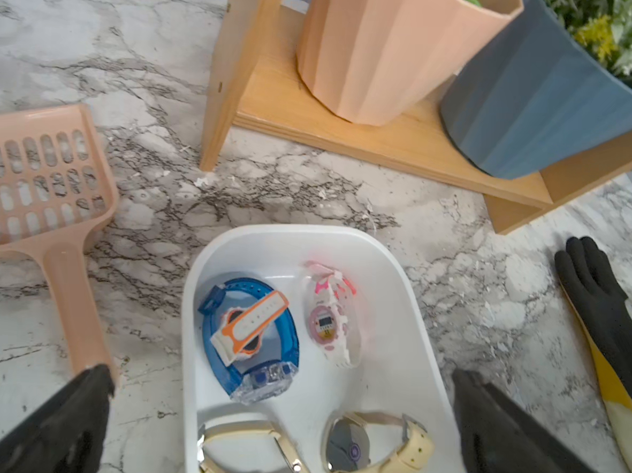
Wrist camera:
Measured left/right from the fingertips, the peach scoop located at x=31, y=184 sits 0.177 meters to the left.
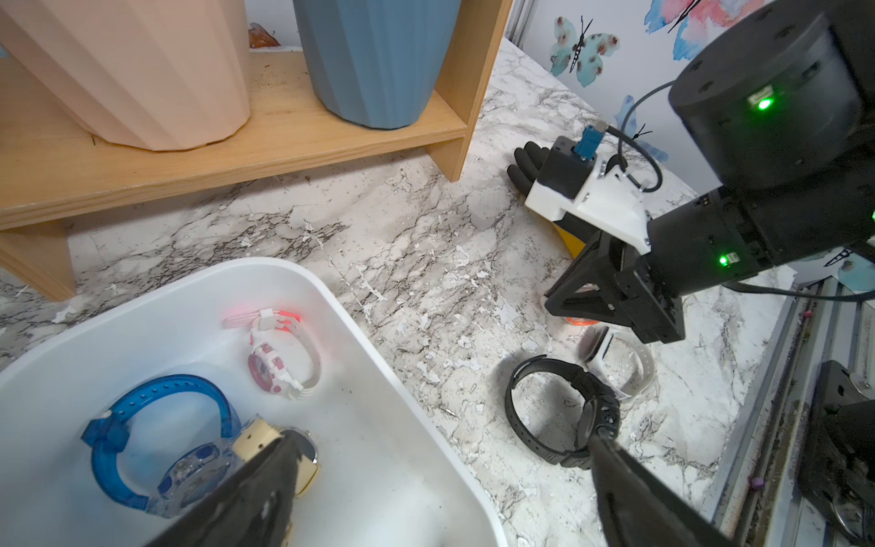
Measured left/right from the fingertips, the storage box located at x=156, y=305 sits 0.163 meters to the left.
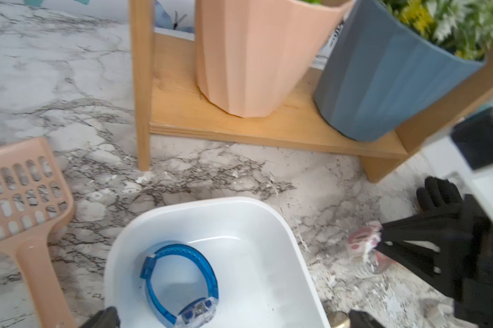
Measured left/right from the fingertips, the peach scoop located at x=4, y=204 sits 0.220 meters to the left.
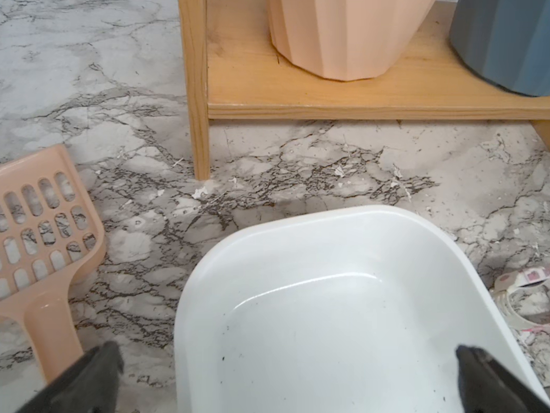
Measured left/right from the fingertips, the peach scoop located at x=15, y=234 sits 0.183 meters to the left.
